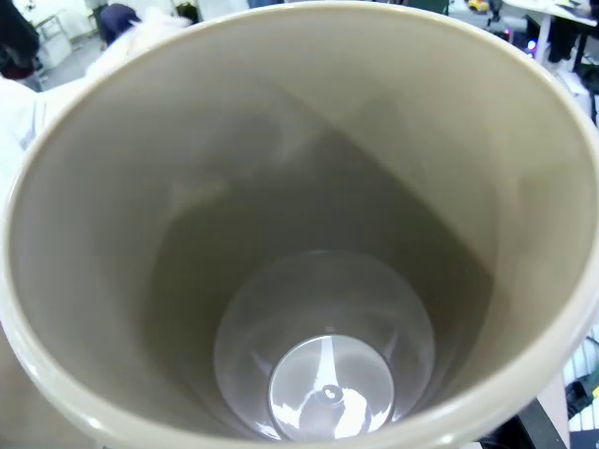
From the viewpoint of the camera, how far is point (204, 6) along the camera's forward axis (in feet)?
9.859

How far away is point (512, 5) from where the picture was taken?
1.295 meters

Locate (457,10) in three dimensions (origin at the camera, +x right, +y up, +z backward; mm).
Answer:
(766, 1043, -1401)

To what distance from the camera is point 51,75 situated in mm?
3836

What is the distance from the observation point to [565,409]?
0.300m

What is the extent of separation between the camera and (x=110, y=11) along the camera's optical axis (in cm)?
263.5

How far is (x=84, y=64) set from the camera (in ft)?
12.261

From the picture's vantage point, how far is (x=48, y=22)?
380.1 centimetres

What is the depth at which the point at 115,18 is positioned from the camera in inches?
105.52

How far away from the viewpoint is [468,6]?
143.3cm
